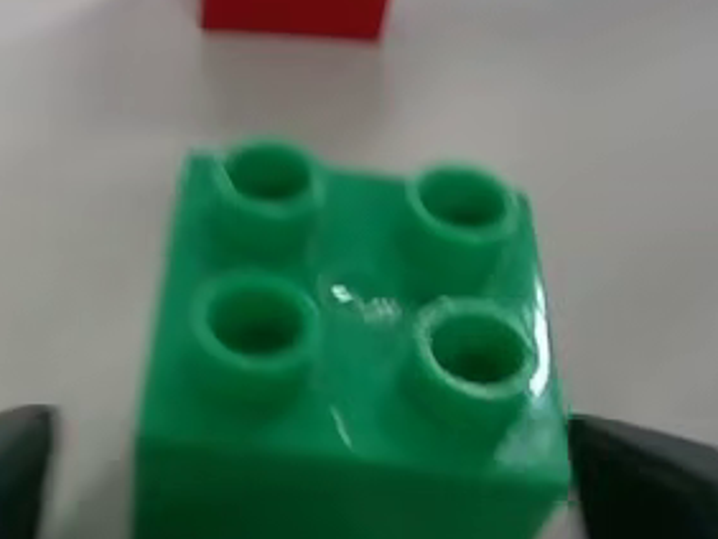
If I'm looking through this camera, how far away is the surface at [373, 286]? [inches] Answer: The depth is 3.4in.
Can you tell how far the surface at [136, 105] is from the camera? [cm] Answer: That's 15.9cm.
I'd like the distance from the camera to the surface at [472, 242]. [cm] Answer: 8.7cm, roughly.
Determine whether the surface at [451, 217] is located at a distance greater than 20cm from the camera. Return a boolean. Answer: false
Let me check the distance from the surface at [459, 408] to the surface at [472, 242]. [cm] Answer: Close to 1.7cm.
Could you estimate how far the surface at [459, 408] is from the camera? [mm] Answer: It's about 75mm away.
